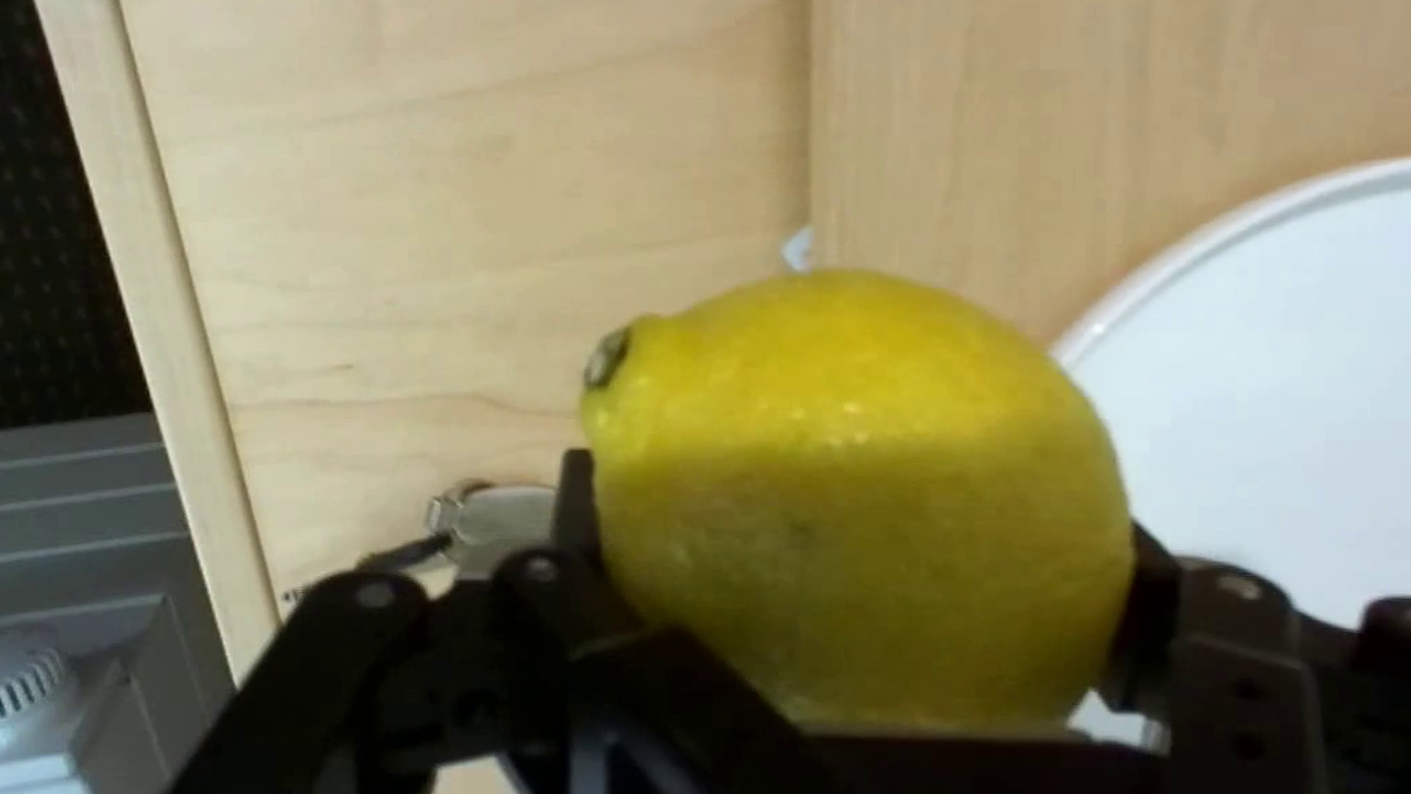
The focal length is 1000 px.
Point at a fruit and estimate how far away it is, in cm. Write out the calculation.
Pixel: (852, 497)
Edge pixels: (594, 494), (1128, 509)
Span in the image = sqrt((1128 - 594)^2 + (509 - 494)^2) = 534 px
Physical span ≈ 7.0 cm
Distance = focal length * physical span / span in the image = 1000 * 7.0 / 534 = 13.1 cm
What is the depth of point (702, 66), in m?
0.287
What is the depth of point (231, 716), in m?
0.093
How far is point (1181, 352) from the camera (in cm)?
30.0
